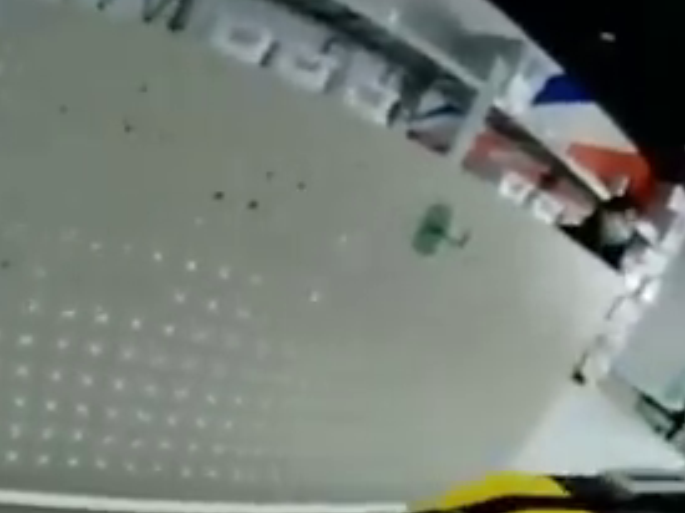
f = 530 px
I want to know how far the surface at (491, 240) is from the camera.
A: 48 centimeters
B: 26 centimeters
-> A
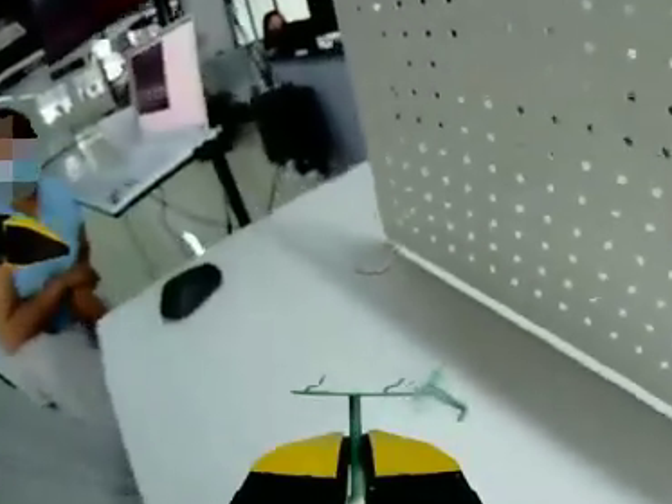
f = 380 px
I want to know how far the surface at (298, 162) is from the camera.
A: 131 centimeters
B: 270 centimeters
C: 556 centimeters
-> B
